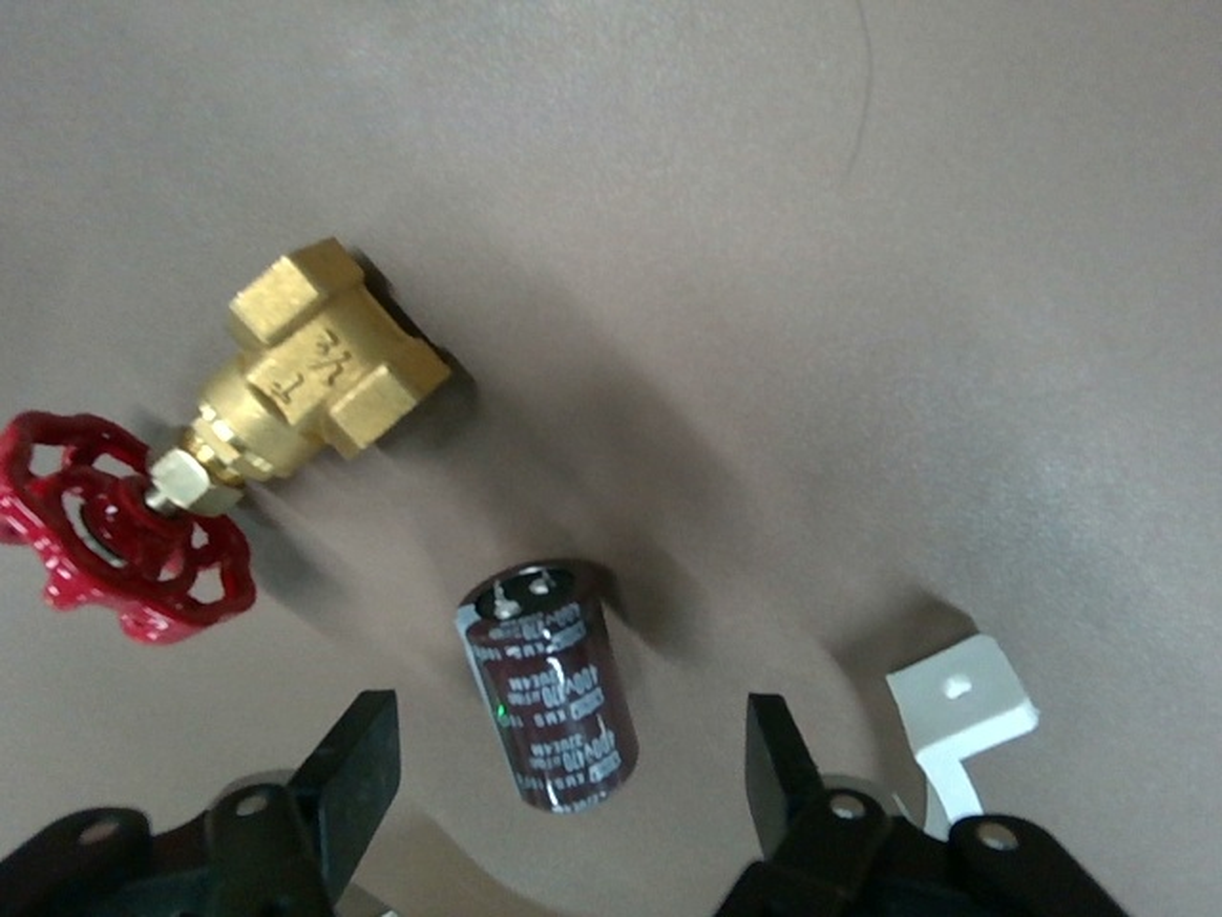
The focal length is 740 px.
Would it be wrong to deny that the red handwheel is to the left of the dark red electrolytic capacitor, from the camera's perspective?

yes

If a cloth were dragged sideways across the view toward the left, which would be the final one it met, the red handwheel or the dark red electrolytic capacitor?

the red handwheel

If the image were cropped to keep only x < width / 2, would the brass valve be cut out?

no

